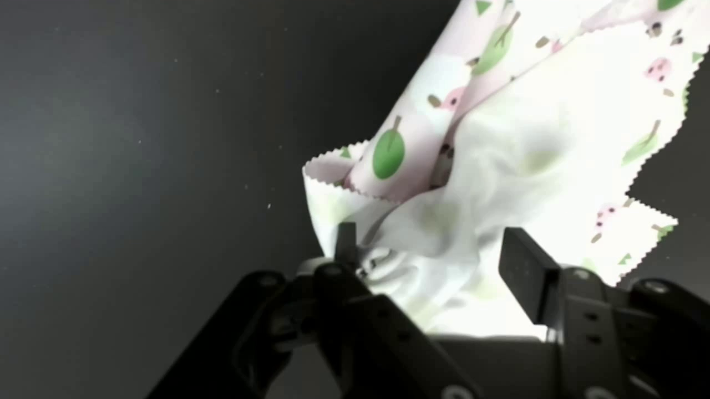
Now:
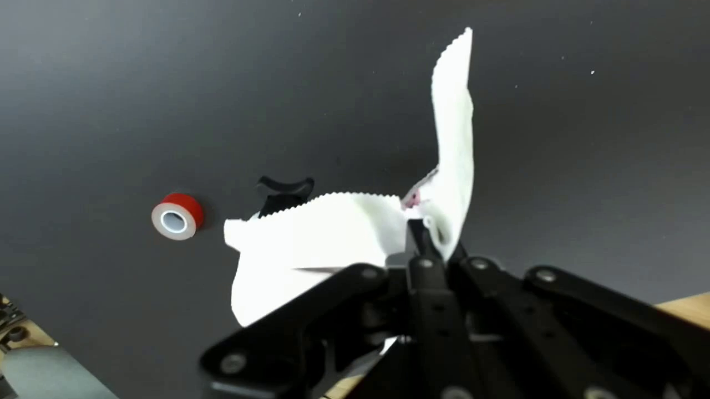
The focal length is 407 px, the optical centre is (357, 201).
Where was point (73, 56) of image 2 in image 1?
out of view
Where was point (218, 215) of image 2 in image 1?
out of view
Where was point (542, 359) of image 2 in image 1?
on the gripper
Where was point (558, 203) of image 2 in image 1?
out of view
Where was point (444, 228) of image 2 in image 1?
moved
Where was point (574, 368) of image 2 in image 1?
on the gripper
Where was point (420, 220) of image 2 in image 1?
moved
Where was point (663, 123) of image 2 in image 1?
out of view
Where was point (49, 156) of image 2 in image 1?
out of view
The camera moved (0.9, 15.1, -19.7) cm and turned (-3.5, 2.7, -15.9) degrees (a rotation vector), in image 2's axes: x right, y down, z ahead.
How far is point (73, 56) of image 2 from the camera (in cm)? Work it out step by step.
Same point in image 1: out of view, so can't triangulate
Depth by eye ≈ 41.2 cm
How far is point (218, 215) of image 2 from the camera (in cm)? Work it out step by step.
Same point in image 1: out of view, so can't triangulate
Depth by eye ≈ 49.6 cm
